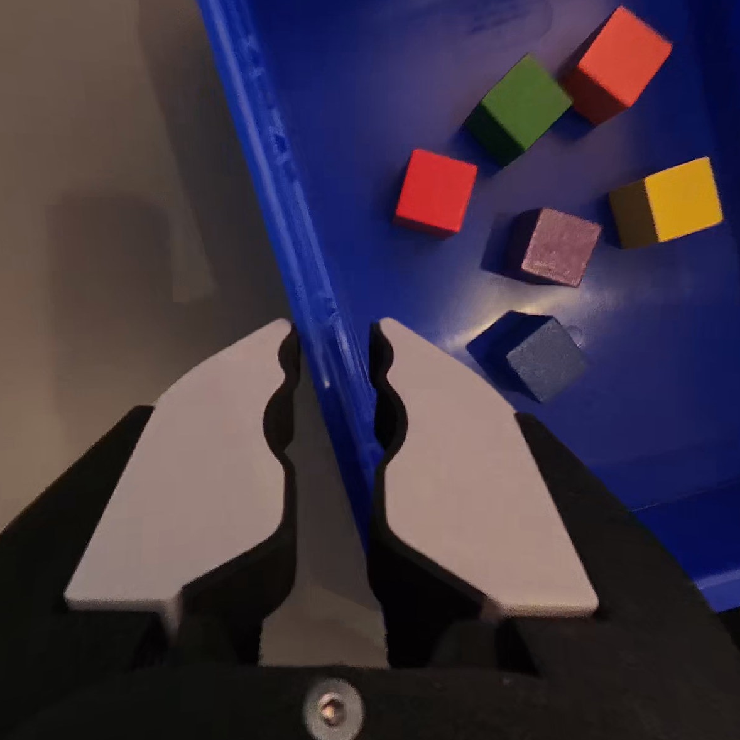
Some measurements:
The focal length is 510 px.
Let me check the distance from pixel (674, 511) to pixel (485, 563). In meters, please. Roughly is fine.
0.21 m
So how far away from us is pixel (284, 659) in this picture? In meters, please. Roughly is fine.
0.24 m
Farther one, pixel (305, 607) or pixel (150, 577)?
pixel (305, 607)
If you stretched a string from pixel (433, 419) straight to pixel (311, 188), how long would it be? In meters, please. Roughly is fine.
0.15 m
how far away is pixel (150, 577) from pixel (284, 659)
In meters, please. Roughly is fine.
0.21 m
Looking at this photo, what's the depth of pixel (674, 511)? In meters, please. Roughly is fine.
0.23 m
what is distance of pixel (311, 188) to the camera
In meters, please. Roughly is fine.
0.21 m
